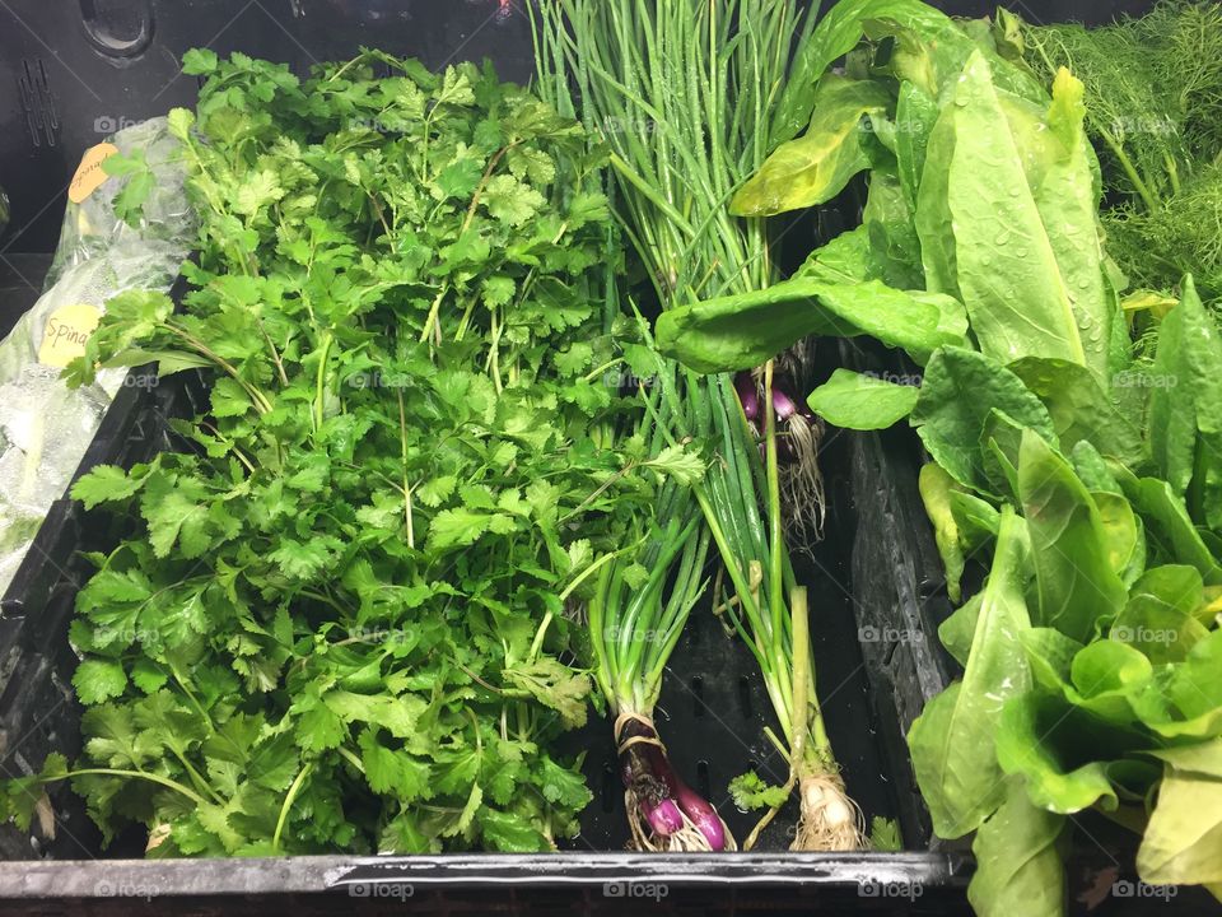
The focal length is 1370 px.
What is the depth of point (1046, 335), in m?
0.738
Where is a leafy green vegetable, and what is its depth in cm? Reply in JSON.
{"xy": [976, 699], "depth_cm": 63.1}
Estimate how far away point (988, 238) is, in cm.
73.9
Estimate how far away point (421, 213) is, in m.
0.938
